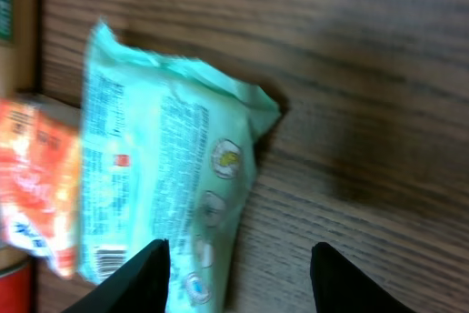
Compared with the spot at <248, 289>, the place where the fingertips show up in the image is higher.
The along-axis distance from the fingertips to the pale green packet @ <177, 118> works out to 2.1 cm.
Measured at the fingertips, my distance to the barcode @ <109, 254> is 7.1 cm.
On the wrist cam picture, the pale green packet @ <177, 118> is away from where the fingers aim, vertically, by 3.9 cm up.
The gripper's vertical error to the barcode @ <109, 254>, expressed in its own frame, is 2.6 cm down.
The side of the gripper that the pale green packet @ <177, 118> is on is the left.
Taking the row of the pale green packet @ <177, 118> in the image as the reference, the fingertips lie below it.
